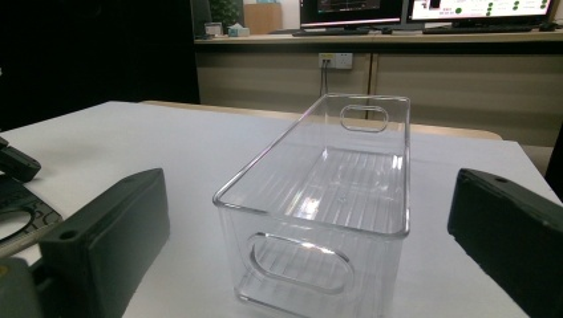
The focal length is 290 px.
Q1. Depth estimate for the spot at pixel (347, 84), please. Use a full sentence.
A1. The estimated depth of the spot at pixel (347, 84) from the camera is 60.1 inches.

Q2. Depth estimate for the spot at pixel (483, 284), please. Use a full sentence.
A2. The estimated depth of the spot at pixel (483, 284) from the camera is 7.3 inches.

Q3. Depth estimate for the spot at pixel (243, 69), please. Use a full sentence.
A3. The estimated depth of the spot at pixel (243, 69) from the camera is 66.8 inches.

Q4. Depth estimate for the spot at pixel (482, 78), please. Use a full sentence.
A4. The estimated depth of the spot at pixel (482, 78) from the camera is 51.1 inches.

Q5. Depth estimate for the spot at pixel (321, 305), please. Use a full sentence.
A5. The estimated depth of the spot at pixel (321, 305) from the camera is 6.6 inches.

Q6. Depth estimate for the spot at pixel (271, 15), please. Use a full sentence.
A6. The estimated depth of the spot at pixel (271, 15) from the camera is 139.0 inches.

